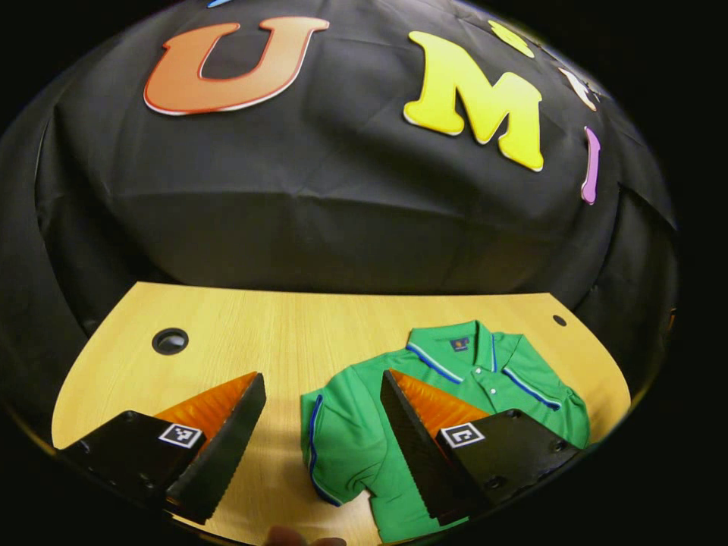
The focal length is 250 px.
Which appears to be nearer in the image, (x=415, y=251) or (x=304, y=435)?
(x=304, y=435)

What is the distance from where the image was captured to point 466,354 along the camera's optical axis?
1.098 ft

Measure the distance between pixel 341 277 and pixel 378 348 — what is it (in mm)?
155

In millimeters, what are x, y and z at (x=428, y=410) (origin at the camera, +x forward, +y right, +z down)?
(97, 34, 74)

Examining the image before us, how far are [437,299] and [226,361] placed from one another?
393 mm

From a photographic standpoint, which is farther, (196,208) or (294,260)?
(294,260)

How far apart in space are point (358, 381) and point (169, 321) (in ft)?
0.914

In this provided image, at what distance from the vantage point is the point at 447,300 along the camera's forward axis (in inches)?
18.61

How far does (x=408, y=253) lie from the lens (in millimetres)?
422

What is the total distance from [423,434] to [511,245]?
1.727ft

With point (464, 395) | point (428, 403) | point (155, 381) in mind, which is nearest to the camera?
point (428, 403)

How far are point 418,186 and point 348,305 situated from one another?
24.7cm

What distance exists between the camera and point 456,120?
12.25 inches

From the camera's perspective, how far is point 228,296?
0.343 metres

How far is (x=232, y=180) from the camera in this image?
280 millimetres

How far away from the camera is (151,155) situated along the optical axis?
210 mm

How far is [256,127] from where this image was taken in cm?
25.3

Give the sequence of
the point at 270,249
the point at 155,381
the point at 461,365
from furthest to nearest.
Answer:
the point at 270,249 > the point at 461,365 > the point at 155,381

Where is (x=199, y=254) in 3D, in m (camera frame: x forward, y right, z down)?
(0.319, -0.257, -0.035)

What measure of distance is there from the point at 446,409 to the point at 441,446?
3.2 cm

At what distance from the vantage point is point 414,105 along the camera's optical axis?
287 mm

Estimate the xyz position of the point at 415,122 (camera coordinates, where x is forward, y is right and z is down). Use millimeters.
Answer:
(303, 89, -262)
